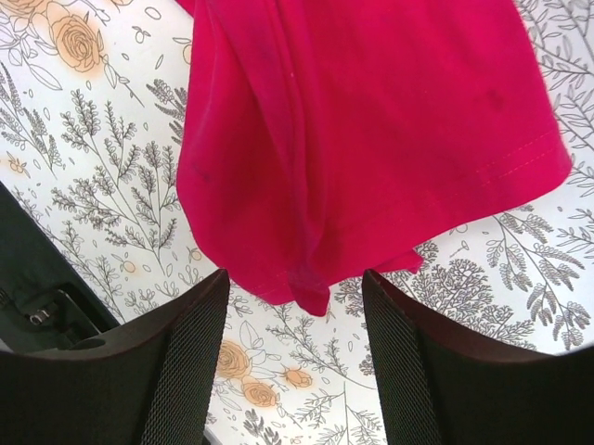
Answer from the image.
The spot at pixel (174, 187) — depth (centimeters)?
About 21.7 cm from the camera.
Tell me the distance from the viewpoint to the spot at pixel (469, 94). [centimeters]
16.1 cm or so.
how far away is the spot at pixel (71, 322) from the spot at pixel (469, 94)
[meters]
Close to 0.318 m.
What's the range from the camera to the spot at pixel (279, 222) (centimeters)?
Roughly 19.1 cm.
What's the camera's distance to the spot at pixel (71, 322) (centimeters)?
The spot at pixel (71, 322) sits about 29.0 cm away.
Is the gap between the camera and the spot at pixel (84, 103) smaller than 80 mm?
nope
